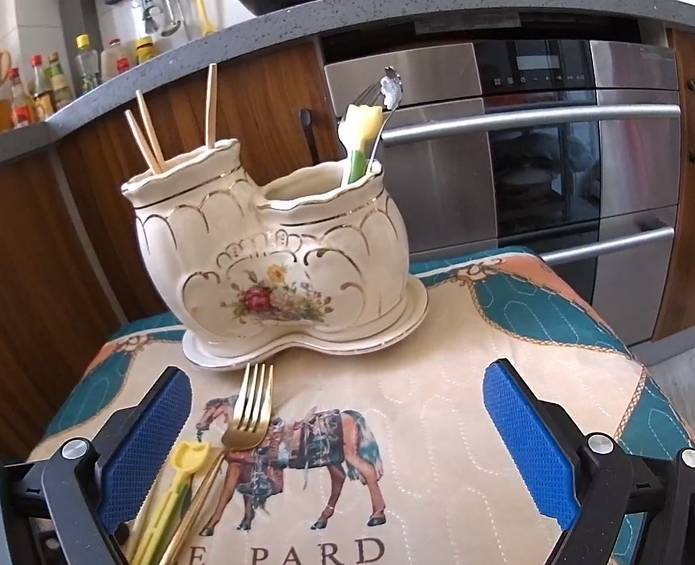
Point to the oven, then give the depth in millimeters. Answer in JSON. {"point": [521, 154], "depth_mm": 469}
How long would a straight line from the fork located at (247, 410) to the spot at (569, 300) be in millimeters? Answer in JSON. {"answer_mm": 236}
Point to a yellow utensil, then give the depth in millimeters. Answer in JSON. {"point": [363, 123], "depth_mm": 225}
